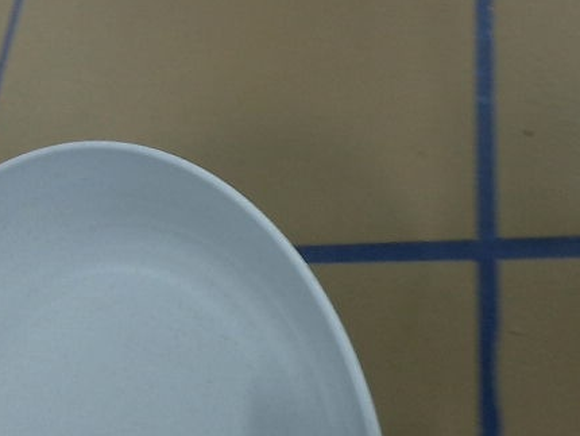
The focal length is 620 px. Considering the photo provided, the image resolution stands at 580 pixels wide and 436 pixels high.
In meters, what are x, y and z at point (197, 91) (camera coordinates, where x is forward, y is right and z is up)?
(0.418, -0.062, 0.085)

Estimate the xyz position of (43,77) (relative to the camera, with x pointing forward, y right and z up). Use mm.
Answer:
(508, -196, 112)

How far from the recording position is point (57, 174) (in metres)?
0.207

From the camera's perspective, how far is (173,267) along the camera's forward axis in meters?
0.217

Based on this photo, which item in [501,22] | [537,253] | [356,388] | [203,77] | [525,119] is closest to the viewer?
[356,388]

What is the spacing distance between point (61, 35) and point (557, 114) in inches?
15.61

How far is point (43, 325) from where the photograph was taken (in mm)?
229

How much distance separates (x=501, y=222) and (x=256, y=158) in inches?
5.98

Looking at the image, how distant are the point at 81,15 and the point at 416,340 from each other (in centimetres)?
38.1

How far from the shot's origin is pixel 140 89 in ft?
1.471

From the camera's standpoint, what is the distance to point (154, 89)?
1.448ft

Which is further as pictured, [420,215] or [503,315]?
[420,215]

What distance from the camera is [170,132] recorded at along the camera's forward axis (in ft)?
1.377

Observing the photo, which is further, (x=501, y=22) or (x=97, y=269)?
(x=501, y=22)

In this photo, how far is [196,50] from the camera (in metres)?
0.431

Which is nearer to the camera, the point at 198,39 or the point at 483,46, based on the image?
the point at 483,46

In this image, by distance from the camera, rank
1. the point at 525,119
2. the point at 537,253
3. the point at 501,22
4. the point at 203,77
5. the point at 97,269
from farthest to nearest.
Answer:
1. the point at 203,77
2. the point at 501,22
3. the point at 525,119
4. the point at 537,253
5. the point at 97,269

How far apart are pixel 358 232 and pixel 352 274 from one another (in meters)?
0.022

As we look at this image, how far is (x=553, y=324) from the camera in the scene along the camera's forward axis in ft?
0.884

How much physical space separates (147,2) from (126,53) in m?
0.043

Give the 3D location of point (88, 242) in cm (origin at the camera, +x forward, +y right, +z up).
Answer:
(22.0, -6.9, -0.8)

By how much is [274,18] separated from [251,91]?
5.3 centimetres

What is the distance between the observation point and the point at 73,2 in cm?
51.8
